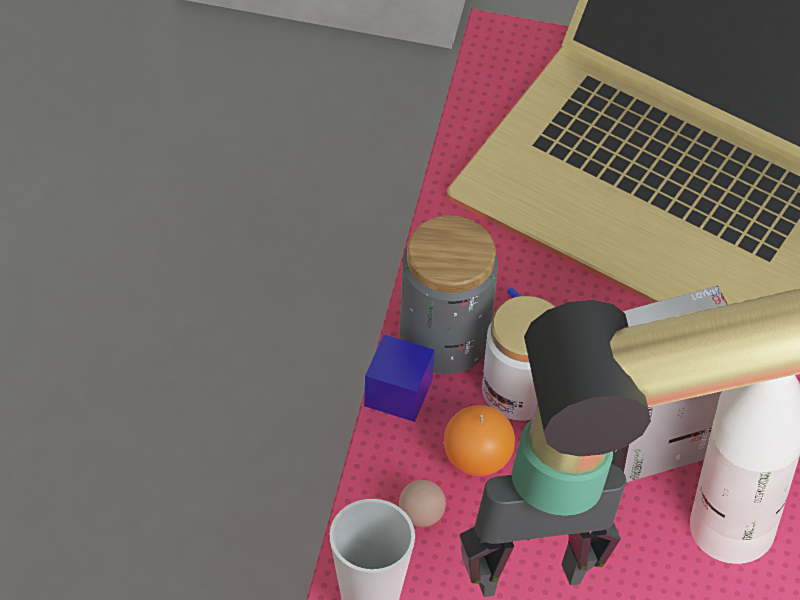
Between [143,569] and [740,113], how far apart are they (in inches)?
37.05

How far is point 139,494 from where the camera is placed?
2.874m

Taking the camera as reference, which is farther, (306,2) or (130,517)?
(306,2)

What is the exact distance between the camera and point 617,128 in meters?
2.348

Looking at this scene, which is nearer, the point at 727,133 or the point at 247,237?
the point at 727,133

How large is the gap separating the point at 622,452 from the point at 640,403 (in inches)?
16.82

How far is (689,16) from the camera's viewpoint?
234.8 cm

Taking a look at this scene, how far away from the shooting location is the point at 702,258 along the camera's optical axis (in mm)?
2255

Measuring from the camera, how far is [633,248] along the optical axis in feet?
7.414

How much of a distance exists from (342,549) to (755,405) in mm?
371

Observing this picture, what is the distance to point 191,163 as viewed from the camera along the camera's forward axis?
125.41 inches

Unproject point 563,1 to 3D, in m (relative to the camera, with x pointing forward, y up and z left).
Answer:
(3.383, 0.427, -0.234)

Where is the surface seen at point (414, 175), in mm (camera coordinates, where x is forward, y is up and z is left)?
(3184, 168, -20)

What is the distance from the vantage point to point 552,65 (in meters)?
2.397

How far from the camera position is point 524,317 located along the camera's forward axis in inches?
82.29

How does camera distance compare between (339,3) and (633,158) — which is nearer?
(633,158)

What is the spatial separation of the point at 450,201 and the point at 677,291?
0.790 ft
